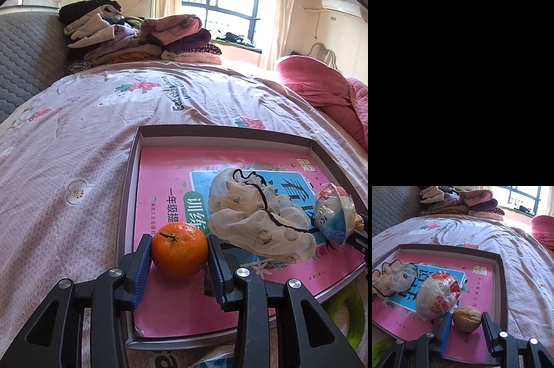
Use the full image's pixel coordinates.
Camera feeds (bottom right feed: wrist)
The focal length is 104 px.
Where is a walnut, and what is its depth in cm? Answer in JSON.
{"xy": [467, 318], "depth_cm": 10.8}
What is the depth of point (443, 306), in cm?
11.5
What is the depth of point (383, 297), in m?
0.15
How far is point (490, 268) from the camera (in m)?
0.23
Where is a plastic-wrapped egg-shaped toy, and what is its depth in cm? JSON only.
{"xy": [438, 294], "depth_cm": 11.0}
